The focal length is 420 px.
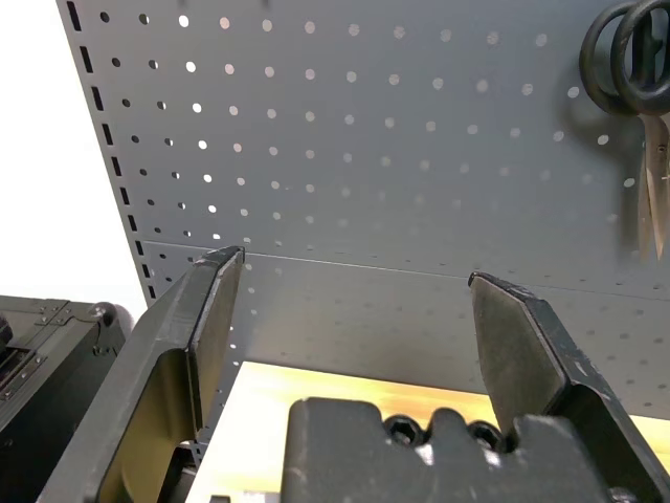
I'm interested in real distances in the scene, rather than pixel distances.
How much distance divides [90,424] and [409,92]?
217mm

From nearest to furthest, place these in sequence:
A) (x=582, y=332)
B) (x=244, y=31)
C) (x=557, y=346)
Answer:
(x=557, y=346) → (x=244, y=31) → (x=582, y=332)

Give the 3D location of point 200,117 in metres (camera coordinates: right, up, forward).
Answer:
(-0.082, 0.085, 0.257)

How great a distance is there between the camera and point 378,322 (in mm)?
330

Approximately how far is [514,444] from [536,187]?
21.8 cm

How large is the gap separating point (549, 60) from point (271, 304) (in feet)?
0.817

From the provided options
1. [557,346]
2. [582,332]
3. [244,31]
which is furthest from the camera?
[582,332]

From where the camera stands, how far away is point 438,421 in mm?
63

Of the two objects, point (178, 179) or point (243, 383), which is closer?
point (178, 179)

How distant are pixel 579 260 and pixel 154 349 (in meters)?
0.276

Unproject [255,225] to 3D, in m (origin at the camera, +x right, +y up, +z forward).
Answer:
(-0.054, 0.020, 0.296)

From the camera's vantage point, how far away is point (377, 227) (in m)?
0.281

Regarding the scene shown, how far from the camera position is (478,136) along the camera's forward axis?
0.771ft

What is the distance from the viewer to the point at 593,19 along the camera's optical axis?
0.636 ft

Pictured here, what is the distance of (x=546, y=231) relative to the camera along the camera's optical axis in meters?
0.261

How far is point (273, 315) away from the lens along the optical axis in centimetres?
34.5

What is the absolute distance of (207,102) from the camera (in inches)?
9.84

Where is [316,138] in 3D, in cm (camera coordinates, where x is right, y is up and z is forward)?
(-0.9, 7.0, 25.2)

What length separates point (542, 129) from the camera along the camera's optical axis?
0.226m

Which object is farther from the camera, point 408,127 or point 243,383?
point 243,383

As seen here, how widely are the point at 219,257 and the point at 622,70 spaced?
0.198 meters

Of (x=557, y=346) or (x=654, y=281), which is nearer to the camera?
(x=557, y=346)
